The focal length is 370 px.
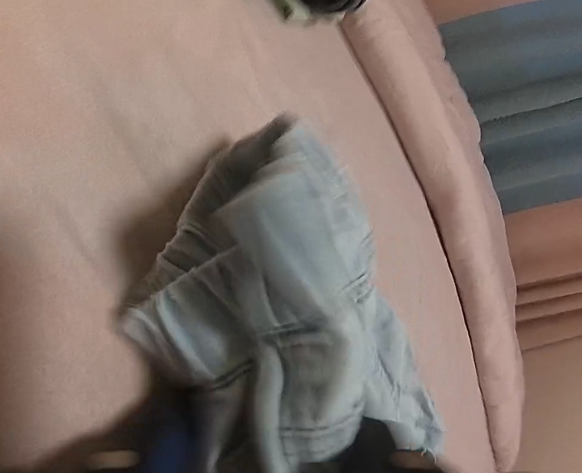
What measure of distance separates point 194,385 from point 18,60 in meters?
0.14

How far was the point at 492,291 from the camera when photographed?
60.2 centimetres

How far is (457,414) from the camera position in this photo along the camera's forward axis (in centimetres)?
46.1

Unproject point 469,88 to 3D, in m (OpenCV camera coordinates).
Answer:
(0.624, -0.541, 1.119)

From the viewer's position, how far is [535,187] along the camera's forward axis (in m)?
1.19

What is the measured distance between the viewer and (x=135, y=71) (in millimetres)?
146

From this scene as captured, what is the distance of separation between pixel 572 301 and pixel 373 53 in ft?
4.97

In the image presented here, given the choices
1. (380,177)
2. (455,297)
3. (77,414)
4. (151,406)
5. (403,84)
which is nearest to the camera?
(77,414)

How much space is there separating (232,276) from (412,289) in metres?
0.33

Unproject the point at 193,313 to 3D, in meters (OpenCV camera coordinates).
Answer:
(-0.028, 0.022, 0.103)

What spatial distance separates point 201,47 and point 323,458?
0.696 feet

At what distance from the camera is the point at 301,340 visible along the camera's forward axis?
0.318ft

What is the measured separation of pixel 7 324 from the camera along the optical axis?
0.08 m

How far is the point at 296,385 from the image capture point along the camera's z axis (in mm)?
94

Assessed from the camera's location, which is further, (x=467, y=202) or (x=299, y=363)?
(x=467, y=202)

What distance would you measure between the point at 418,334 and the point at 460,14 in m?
1.19

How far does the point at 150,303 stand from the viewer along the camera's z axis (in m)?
0.10

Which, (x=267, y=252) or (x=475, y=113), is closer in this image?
(x=267, y=252)

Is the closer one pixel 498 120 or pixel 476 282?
pixel 476 282

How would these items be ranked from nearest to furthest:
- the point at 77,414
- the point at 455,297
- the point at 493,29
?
the point at 77,414 < the point at 455,297 < the point at 493,29

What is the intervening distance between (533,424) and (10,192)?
1717 mm

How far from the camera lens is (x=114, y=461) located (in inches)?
2.59

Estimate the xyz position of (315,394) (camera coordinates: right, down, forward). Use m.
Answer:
(0.007, 0.041, 0.091)
